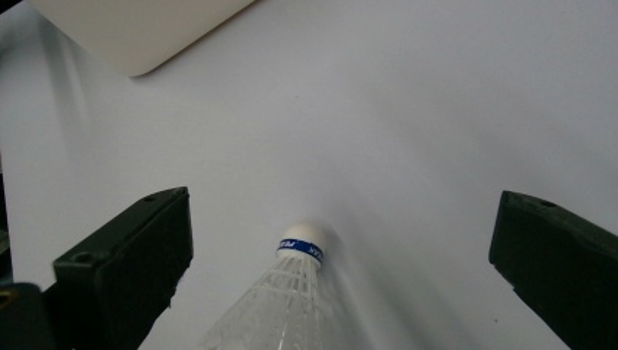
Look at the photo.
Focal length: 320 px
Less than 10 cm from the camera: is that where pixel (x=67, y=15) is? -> No.
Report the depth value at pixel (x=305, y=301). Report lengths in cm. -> It's 18.4 cm away.
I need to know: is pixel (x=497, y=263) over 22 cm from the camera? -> No.
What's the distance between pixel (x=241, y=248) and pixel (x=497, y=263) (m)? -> 0.157 m
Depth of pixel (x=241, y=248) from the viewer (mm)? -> Looks like 210 mm.
